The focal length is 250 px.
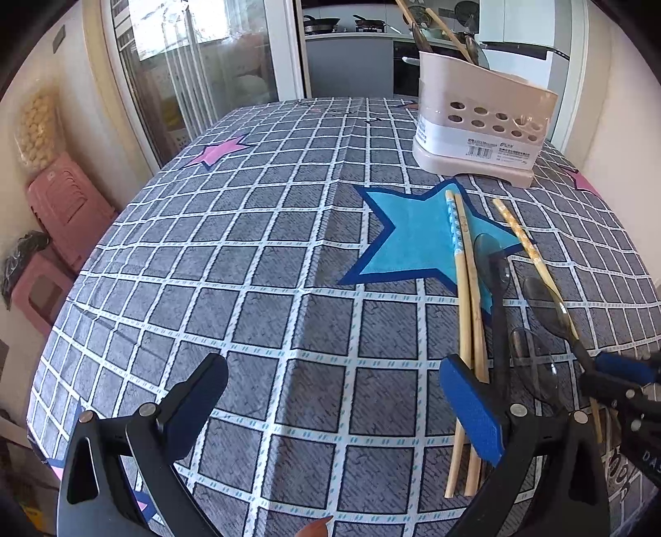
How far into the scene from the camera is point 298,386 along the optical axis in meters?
0.126

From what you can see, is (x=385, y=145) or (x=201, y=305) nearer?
(x=201, y=305)

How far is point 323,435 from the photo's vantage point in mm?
111

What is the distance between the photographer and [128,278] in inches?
7.27

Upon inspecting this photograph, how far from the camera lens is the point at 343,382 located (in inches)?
5.02

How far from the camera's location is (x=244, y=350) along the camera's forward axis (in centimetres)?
14.1

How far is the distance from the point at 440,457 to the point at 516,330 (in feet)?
0.308

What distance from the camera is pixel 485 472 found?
0.285 feet

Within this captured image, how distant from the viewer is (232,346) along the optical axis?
143mm

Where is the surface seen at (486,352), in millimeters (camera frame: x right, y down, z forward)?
(91, 41, 128)

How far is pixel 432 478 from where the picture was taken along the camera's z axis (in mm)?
91

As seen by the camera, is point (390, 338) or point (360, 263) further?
point (360, 263)

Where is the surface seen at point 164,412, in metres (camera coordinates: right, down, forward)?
(-0.054, 0.041, 0.060)

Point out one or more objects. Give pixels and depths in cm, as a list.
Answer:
- checked tablecloth (289, 269): 17.5 cm
- beige utensil holder (479, 124): 18.5 cm

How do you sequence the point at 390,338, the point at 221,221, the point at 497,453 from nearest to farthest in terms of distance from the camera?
the point at 497,453 < the point at 390,338 < the point at 221,221

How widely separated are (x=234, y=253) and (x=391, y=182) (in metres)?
0.159

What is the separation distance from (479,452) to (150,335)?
0.202 m

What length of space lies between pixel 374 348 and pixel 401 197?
0.143m
